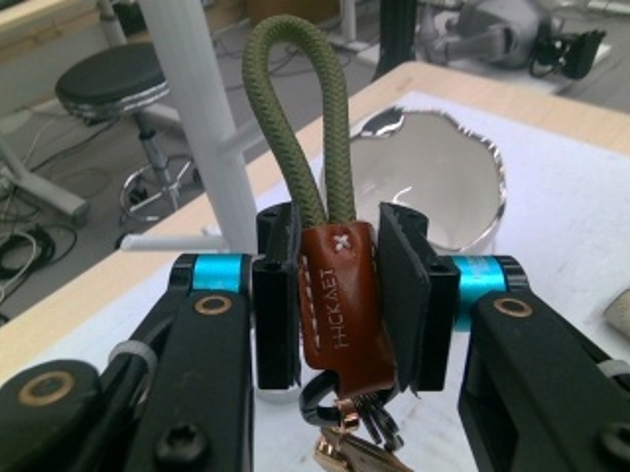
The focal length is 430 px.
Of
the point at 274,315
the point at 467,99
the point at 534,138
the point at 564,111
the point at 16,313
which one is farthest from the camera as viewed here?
the point at 16,313

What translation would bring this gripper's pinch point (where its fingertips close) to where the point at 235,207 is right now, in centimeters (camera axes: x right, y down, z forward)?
(-4.2, -2.0, 7.9)

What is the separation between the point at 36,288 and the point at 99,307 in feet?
3.397

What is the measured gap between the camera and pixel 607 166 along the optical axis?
42.4 centimetres

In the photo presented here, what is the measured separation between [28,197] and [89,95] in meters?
0.816

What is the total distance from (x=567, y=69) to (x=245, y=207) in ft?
6.270

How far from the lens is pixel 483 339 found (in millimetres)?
73

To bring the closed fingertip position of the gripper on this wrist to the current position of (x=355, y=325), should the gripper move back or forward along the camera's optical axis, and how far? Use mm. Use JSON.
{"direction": "back", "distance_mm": 19}

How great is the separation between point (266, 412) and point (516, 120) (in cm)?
44.9

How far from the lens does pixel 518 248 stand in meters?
0.361

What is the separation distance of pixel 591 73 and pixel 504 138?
65.40 inches

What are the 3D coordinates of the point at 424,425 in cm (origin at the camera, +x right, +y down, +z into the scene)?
(6.8, 11.9, 26.8)

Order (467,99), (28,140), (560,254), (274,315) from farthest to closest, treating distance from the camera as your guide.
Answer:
(28,140), (467,99), (560,254), (274,315)

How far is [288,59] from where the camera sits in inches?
80.27

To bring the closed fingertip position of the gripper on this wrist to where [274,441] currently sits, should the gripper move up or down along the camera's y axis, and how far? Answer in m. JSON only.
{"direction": "down", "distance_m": 0.123}

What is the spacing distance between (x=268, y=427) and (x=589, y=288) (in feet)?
0.847

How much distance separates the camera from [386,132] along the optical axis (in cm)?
30.3

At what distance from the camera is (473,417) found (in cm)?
7.8

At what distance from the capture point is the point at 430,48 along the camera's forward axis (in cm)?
185.2

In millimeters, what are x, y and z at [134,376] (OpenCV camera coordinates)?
(-29, 22, 67)

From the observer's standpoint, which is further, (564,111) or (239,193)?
(564,111)

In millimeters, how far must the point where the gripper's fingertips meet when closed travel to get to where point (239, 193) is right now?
90

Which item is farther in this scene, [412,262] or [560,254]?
[560,254]

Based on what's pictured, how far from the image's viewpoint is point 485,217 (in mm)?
309

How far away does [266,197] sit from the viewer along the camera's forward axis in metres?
0.436

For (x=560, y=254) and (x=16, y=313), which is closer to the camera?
(x=560, y=254)

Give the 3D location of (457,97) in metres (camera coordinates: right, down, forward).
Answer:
(0.191, -0.186, 0.578)
